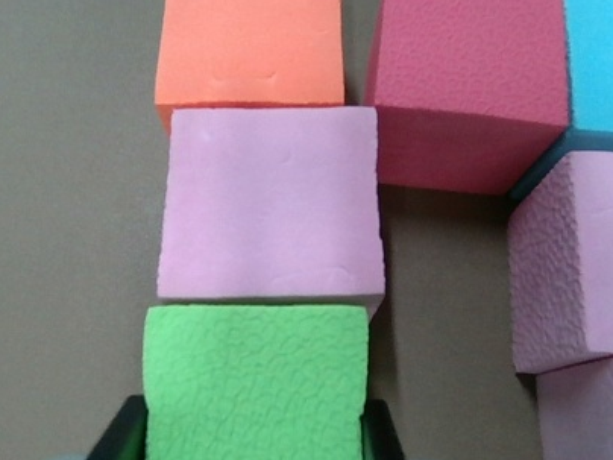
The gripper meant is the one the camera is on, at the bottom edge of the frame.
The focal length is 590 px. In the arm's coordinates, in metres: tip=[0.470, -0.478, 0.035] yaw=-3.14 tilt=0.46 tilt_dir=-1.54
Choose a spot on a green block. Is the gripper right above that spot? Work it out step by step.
Green block: at (251, 436)
Going straight down, the gripper lands at: (256, 446)
Error right in the image ~ 0.000 m
Error up in the image ~ 0.002 m
Image right, in the arm's axes = (cos(yaw), sin(yaw)) = (cos(-3.14), sin(-3.14)) = (-1.000, -0.002)
Image up, in the arm's axes = (-sin(yaw), cos(yaw)) = (0.002, -1.000)
Move = error right * image right + error up * image up = 0.000 * (-1.000, -0.002) + 0.002 * (0.002, -1.000) = (0.000, -0.002) m
Target = tip + move = (0.470, -0.478) + (0.000, -0.002) = (0.470, -0.480) m
Distance to move = sqrt(0.000**2 + (-0.002)**2) = 0.002 m
Lined up (within 0.02 m)? 0.002 < 0.02, so yes
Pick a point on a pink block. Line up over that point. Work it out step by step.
Pink block: at (269, 201)
Going straight down, the gripper lands at: (256, 446)
Error right in the image ~ 0.005 m
Error up in the image ~ 0.066 m
Image right, in the arm's axes = (cos(yaw), sin(yaw)) = (cos(-3.14), sin(-3.14)) = (-1.000, -0.002)
Image up, in the arm's axes = (-sin(yaw), cos(yaw)) = (0.002, -1.000)
Move = error right * image right + error up * image up = 0.005 * (-1.000, -0.002) + 0.066 * (0.002, -1.000) = (-0.005, -0.066) m
Target = tip + move = (0.470, -0.478) + (-0.005, -0.066) = (0.465, -0.544) m
Distance to move = sqrt((-0.005)**2 + (-0.066)**2) = 0.066 m
Lined up before the move (within 0.02 m)? 0.066 >= 0.02, so no
